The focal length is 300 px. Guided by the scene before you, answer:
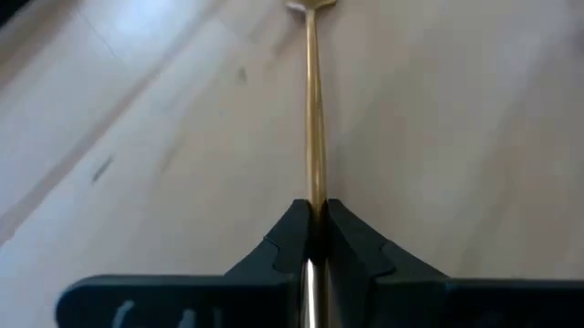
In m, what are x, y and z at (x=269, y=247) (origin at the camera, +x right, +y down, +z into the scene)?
(-0.006, 0.019, 0.070)

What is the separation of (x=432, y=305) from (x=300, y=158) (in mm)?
69

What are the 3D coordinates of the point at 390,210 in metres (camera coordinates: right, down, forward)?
(0.031, 0.014, 0.096)

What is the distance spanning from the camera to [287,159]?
10.3cm

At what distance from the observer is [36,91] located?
12.1cm

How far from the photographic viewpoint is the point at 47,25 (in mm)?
128

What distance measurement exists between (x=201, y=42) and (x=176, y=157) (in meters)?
0.048

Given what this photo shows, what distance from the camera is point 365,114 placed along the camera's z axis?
0.343 ft

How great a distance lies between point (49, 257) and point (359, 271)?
0.107m

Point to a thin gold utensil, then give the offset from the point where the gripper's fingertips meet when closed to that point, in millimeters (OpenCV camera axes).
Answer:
[314, 108], offset (-3, -40, -5)

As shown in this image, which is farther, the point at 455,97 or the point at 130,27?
the point at 130,27

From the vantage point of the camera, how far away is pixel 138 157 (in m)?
0.109

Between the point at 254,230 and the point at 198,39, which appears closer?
the point at 254,230

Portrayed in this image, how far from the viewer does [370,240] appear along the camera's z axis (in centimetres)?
7.4

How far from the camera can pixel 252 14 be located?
0.392 ft

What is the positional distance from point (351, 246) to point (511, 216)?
5.8 centimetres

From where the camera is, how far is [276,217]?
0.099 meters

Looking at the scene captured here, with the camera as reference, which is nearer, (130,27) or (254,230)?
(254,230)
